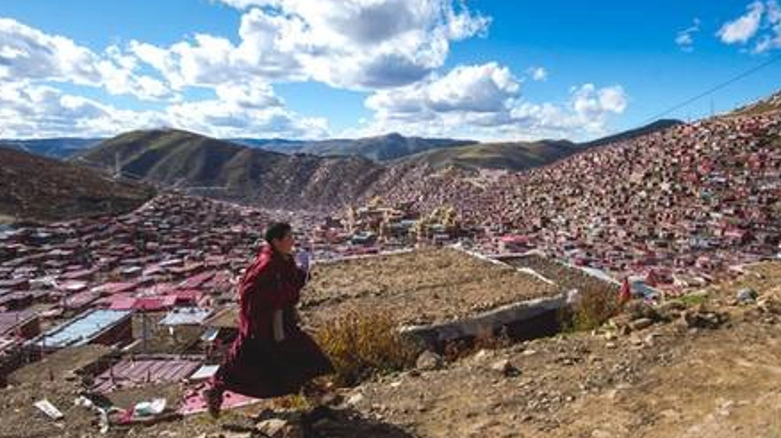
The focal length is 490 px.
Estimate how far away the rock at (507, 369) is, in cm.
507.4
